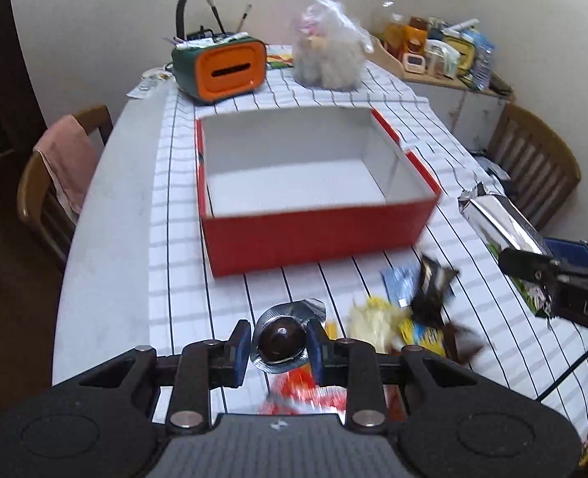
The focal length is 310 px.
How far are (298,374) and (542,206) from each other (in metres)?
1.13

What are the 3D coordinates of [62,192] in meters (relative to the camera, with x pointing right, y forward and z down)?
(-0.545, 0.582, -0.117)

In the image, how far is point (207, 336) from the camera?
0.32 meters

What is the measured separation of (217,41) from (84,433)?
0.73 meters

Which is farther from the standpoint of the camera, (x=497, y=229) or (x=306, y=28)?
(x=306, y=28)

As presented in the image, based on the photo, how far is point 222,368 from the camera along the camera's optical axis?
90 millimetres

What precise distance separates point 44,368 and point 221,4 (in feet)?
5.16

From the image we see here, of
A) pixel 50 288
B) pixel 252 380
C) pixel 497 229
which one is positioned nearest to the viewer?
pixel 497 229

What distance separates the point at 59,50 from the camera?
696 millimetres

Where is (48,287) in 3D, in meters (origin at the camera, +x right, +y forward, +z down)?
(-1.196, 1.156, 0.223)

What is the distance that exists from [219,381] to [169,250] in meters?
0.32

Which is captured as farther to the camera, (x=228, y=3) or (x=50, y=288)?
(x=50, y=288)

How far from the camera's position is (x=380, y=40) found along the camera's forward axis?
88.9 centimetres

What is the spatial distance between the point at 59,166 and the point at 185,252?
47.3 cm

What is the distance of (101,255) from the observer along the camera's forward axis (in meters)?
0.37

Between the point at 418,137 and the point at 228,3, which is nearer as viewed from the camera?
the point at 418,137

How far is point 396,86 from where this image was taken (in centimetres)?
79.6

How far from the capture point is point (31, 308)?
3.511 ft

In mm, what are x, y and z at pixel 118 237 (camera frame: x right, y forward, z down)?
(-248, 393, -4)

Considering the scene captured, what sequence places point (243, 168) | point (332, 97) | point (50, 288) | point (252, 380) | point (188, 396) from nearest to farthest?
point (188, 396) → point (252, 380) → point (243, 168) → point (332, 97) → point (50, 288)

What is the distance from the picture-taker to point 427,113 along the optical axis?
710 mm

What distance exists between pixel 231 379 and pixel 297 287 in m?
0.28

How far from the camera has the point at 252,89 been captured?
0.68 m
